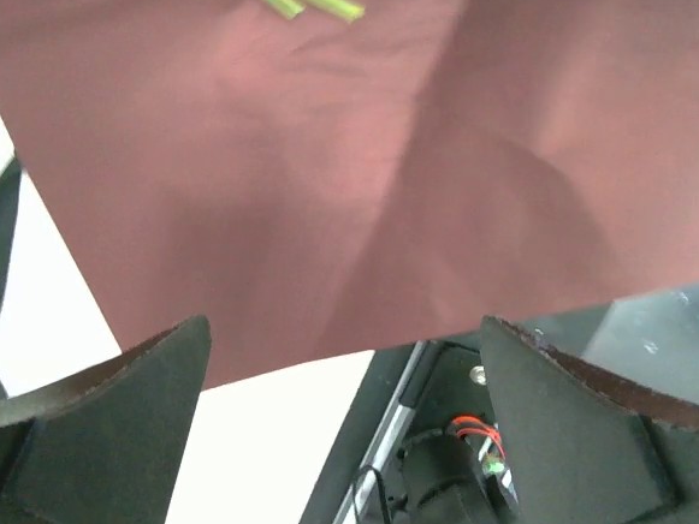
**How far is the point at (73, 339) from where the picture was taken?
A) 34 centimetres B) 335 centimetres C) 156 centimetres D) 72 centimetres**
A) 34 centimetres

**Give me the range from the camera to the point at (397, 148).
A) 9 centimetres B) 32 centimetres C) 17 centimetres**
B) 32 centimetres

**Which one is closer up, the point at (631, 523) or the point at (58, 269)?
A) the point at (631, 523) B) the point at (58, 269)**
A) the point at (631, 523)

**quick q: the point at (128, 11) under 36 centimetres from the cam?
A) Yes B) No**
A) Yes

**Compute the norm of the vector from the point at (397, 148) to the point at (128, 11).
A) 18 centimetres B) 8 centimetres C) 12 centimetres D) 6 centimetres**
A) 18 centimetres

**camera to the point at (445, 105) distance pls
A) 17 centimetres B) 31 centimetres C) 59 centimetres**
B) 31 centimetres

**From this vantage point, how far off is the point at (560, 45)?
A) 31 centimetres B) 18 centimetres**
A) 31 centimetres

